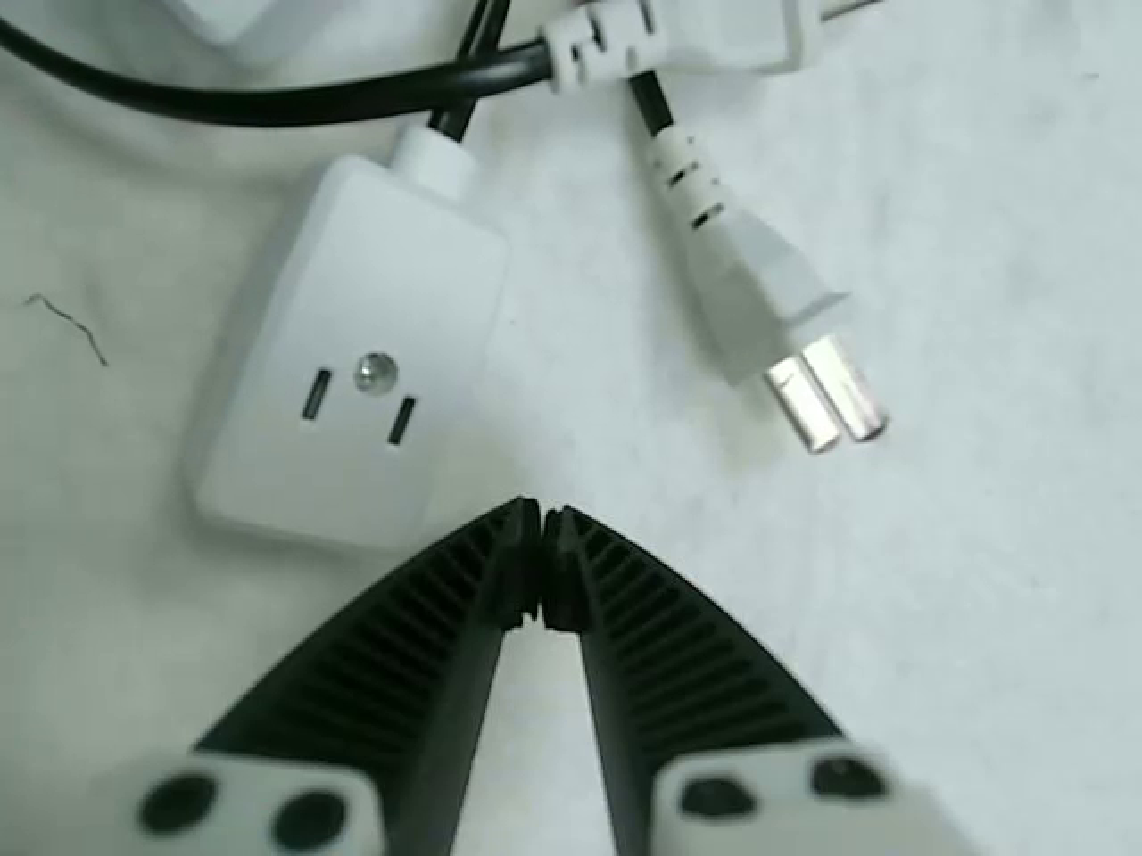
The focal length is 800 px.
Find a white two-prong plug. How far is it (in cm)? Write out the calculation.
Position in the image: (771, 311)
Endpoints: (703, 308), (810, 268)
Size in pixels = sqrt((810 - 703)^2 + (308 - 268)^2) = 114 px
Actual size: about 1.7 cm
Distance = focal length * actual size / size in pixels = 800 * 1.7 / 114 = 11.9 cm
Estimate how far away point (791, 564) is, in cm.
13.8
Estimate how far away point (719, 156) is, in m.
0.128
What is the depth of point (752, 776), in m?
0.074
